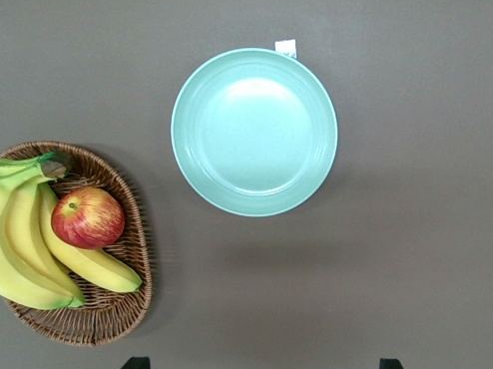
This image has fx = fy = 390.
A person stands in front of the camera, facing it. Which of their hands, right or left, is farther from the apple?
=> Left.
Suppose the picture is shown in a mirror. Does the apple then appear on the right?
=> Yes.
